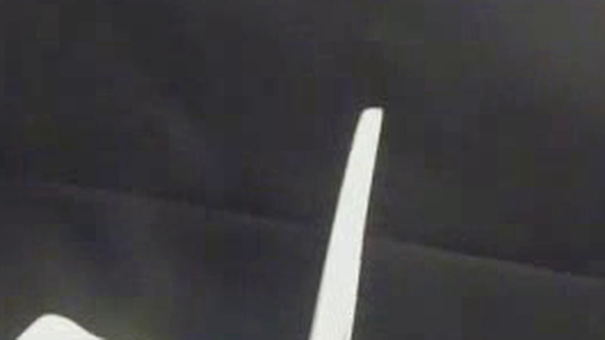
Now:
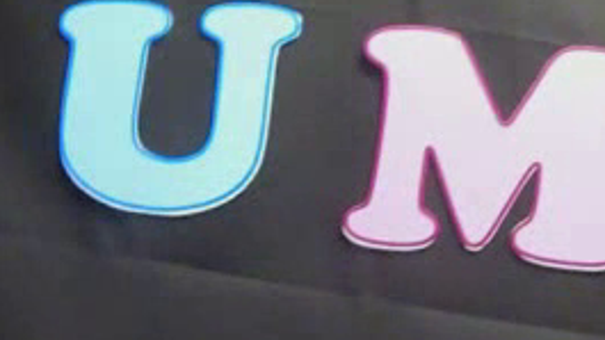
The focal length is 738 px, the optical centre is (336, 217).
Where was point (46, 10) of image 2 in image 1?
out of view
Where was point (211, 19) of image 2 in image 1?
out of view
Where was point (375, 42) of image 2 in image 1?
out of view
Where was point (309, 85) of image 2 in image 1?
out of view
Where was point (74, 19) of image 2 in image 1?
out of view
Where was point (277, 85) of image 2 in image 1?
out of view
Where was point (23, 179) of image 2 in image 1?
out of view
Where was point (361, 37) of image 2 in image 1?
out of view
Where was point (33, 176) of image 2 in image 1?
out of view
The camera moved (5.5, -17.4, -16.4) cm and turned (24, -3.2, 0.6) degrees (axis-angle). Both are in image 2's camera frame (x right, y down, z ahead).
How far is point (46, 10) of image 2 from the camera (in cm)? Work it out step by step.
In image 1: out of view, so can't triangulate
Depth by eye ≈ 103.1 cm
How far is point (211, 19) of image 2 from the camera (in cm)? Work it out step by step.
In image 1: out of view, so can't triangulate
Depth by eye ≈ 100.4 cm
